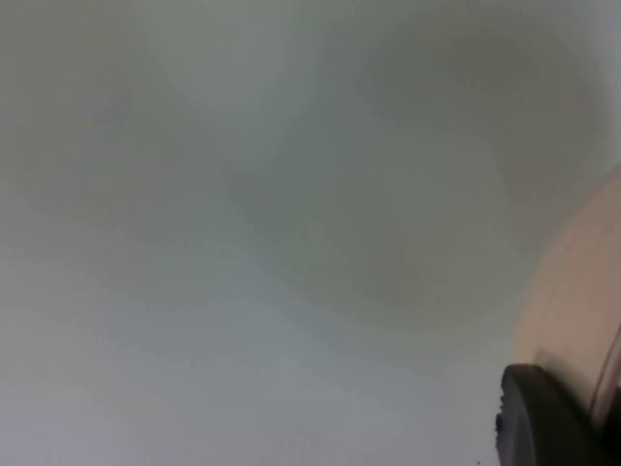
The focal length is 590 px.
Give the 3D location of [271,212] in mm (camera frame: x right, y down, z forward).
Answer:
(-16, -12, 226)

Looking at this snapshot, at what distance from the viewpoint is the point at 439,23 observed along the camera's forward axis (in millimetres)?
222

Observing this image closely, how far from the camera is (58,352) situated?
0.223 metres

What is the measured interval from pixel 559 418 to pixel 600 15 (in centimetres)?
19.4

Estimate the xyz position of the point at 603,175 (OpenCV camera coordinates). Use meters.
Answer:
(0.118, -0.028, 0.245)

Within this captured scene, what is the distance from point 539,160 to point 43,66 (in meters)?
0.185

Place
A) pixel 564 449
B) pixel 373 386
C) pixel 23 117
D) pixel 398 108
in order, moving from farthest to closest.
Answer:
pixel 373 386, pixel 398 108, pixel 23 117, pixel 564 449

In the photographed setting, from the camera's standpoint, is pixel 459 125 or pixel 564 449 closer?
pixel 564 449

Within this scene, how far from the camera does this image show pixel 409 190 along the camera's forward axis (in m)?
0.233

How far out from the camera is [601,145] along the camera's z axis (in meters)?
0.242

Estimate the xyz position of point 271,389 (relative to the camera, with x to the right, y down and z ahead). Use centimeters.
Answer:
(-1.7, 5.9, 24.1)

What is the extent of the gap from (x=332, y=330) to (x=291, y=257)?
0.115 ft

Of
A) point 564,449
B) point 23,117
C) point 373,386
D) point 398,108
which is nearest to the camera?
point 564,449

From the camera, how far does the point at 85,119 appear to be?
0.674 ft

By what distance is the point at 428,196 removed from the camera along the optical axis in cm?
23.5

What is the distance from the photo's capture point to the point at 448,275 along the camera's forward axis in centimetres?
24.3

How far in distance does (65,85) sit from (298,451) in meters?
0.166

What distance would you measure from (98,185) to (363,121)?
9.9 centimetres

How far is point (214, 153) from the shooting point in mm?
216

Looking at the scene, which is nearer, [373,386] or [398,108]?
[398,108]

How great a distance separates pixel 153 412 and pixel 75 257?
0.222 ft

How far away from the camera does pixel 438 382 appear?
0.829 ft
